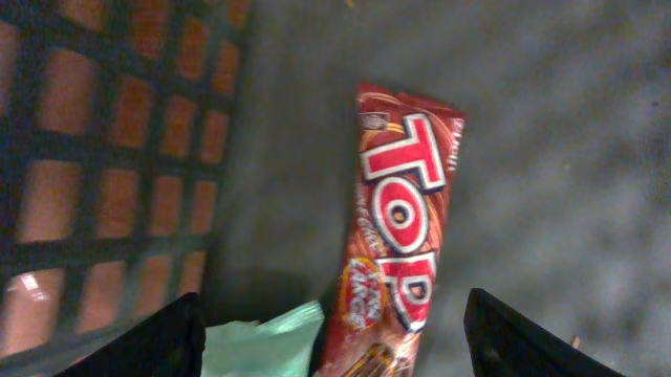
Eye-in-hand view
Panning a tight window horizontally from the wrapper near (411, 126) toward the teal packet near (253, 350): is that a pan to the left or right?
Left.
After rotating the image a quarter turn to the left, would the wrapper sit above or below the teal packet near (253, 350)?
Above.
